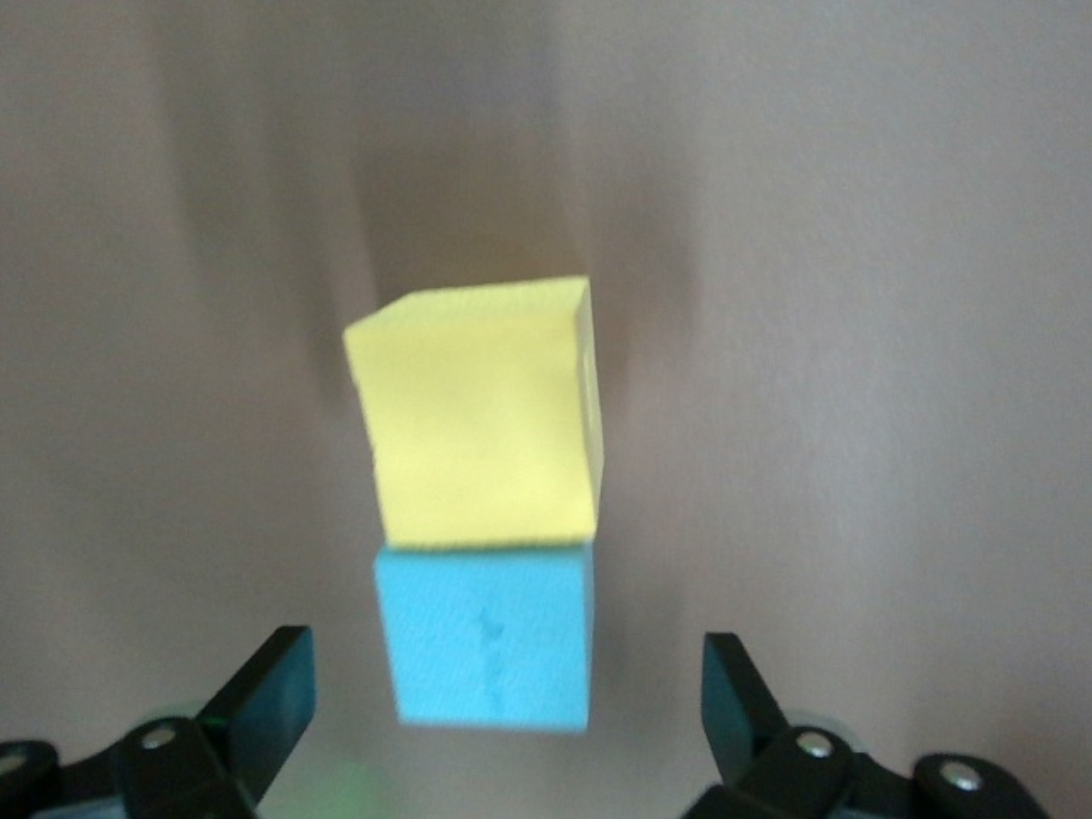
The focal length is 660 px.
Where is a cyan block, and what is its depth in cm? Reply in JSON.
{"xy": [487, 633], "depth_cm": 18.5}
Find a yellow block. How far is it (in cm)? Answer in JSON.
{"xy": [483, 412], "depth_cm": 16.3}
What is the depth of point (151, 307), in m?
0.234
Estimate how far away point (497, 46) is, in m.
0.191
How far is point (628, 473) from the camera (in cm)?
23.2
